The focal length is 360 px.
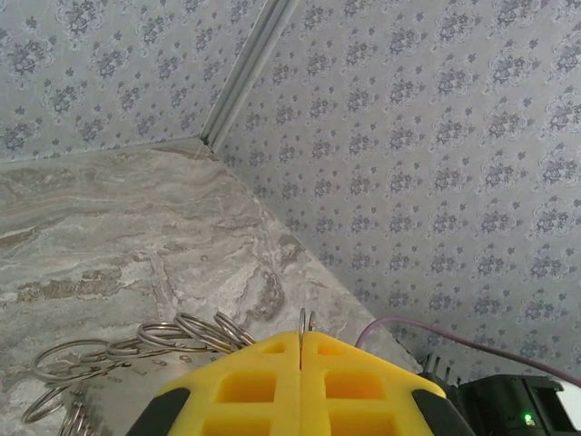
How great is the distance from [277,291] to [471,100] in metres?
0.480

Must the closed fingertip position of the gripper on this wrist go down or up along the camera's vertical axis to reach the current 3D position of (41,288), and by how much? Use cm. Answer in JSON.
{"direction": "down", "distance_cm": 5.1}

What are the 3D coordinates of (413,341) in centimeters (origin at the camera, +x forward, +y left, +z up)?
(80.0, -26.8, -27.8)

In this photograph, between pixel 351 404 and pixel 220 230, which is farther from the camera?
pixel 220 230

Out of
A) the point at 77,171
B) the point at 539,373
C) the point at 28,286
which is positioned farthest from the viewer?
the point at 539,373

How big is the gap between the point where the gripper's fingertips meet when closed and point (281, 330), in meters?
0.523

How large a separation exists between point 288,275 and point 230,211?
0.177 metres

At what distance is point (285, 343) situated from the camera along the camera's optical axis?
0.082 meters

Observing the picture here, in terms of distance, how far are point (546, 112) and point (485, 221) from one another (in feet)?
0.673

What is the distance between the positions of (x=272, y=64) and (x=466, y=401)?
0.706m

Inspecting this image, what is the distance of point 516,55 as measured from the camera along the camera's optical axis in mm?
565

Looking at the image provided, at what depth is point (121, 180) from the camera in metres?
0.623

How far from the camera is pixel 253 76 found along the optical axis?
0.802 meters

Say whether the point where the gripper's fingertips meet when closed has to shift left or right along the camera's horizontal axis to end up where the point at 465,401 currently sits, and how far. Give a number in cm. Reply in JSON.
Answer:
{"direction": "right", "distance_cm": 17.5}

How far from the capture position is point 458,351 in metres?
0.754

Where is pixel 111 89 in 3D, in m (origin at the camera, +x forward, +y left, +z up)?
(0.585, 0.304, 0.214)

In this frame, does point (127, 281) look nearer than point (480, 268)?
Yes

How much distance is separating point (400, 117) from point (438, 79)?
0.297 feet

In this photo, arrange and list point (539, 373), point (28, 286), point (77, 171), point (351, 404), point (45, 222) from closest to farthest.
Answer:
point (351, 404) < point (28, 286) < point (45, 222) < point (77, 171) < point (539, 373)

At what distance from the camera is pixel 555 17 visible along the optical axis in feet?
1.740

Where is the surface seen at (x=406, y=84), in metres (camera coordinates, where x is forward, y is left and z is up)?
(0.659, -0.207, 0.248)

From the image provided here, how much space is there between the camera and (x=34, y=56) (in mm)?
459

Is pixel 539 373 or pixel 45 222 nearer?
pixel 45 222

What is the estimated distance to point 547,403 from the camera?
0.338 meters

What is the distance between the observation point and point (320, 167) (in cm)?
79.5

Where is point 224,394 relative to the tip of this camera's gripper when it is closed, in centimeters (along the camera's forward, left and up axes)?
(-2.4, 1.5, 0.1)

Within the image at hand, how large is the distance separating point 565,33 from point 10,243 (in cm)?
83.1
